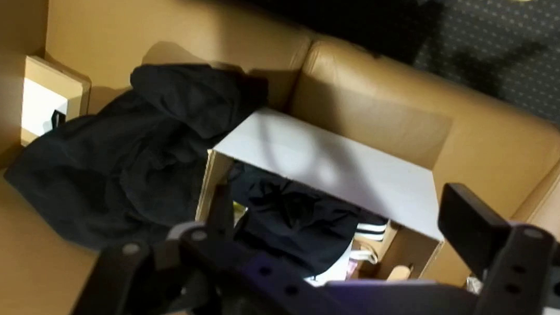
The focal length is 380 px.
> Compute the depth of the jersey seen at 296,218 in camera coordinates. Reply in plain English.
The jersey seen at 296,218 sits 66.8cm from the camera.
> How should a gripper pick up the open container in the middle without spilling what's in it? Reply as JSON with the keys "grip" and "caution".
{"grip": "hold it gently by its sides or rim", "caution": "keep it upright and avoid crushing the thin walls"}
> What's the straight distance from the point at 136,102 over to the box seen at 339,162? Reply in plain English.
The 3D distance between the point at 136,102 and the box seen at 339,162 comes to 42.3cm.
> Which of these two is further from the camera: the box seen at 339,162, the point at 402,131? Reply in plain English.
Of the box seen at 339,162 and the point at 402,131, the more distant from the viewpoint is the point at 402,131.
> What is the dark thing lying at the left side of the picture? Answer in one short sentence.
It is a crumpled piece of black fabric, possibly a garment.
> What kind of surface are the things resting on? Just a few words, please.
A tan, leather-like padded seat
